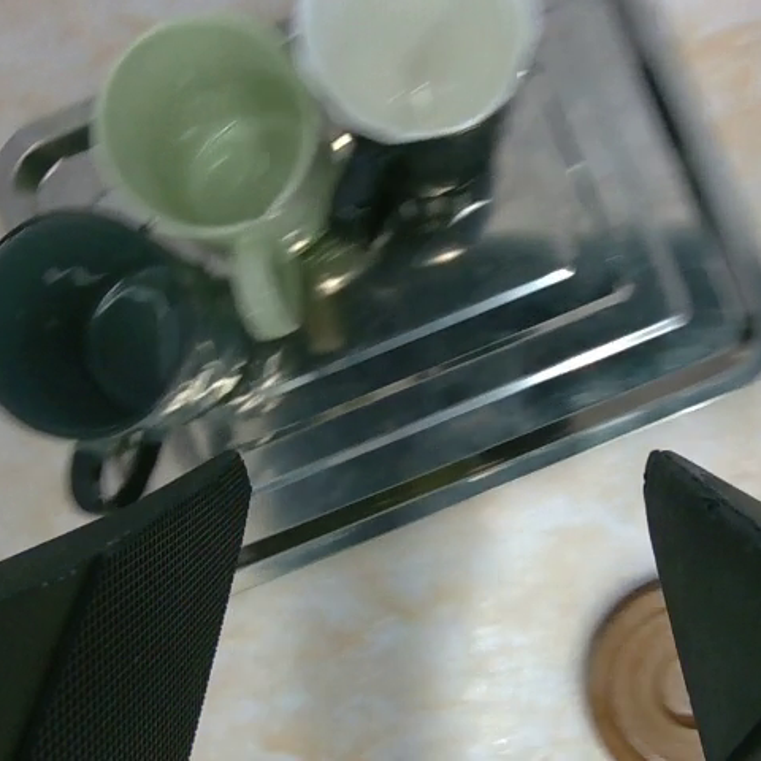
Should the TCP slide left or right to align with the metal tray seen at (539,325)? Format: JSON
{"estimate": "right"}
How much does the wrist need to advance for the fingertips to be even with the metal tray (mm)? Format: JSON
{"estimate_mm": 165}
